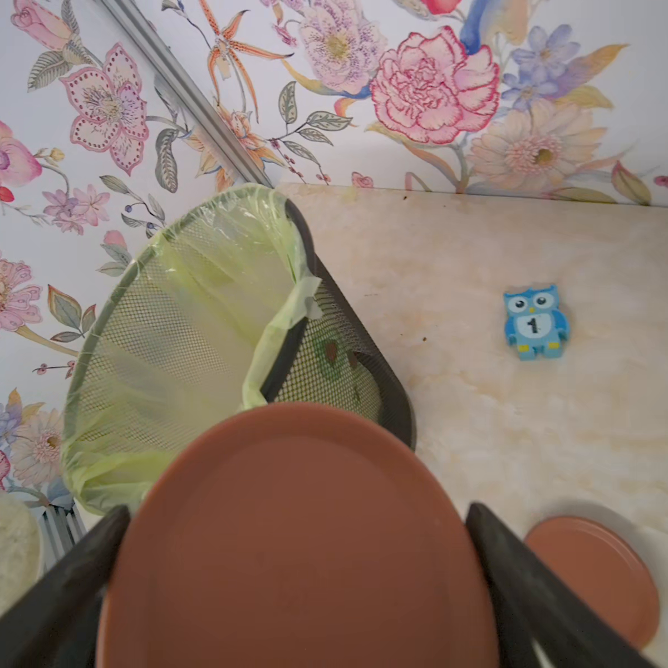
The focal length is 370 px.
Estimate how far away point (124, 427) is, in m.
0.312
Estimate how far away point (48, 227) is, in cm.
60.7
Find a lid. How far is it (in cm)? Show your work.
Position in the image: (299, 553)
Endpoints: (126, 535), (467, 535)
Size in the image = 467 − 126 = 341 px
Real size ≈ 7.4 cm
Distance = focal length × real size / size in the image = 370 × 7.4 / 341 = 8.0 cm
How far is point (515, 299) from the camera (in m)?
0.392
